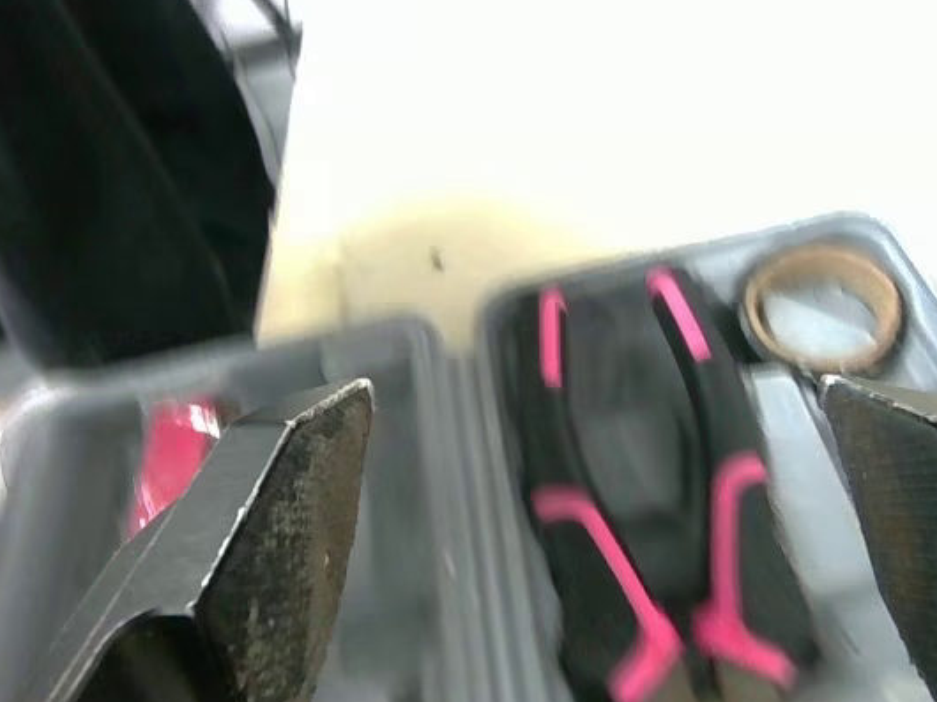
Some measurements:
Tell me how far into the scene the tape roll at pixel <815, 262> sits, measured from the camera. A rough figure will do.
about 18 cm
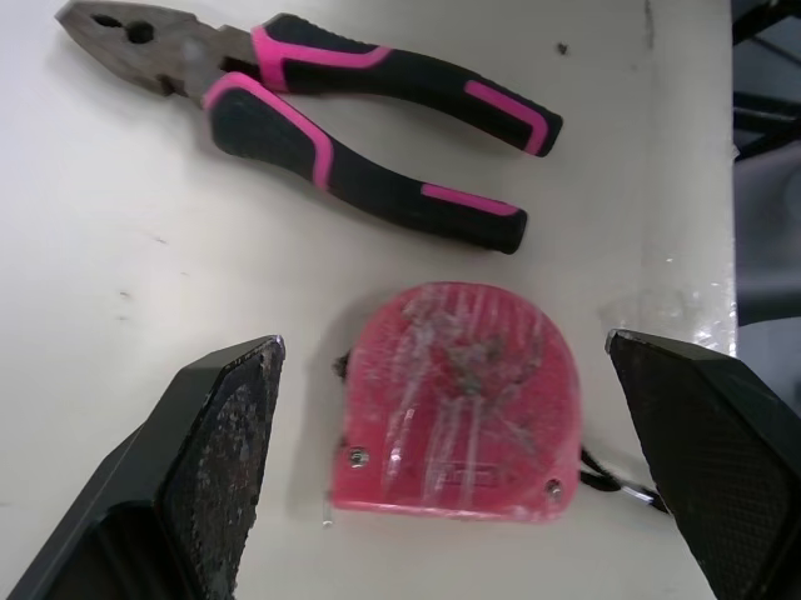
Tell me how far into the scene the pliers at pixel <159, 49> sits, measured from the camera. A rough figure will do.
about 14 cm
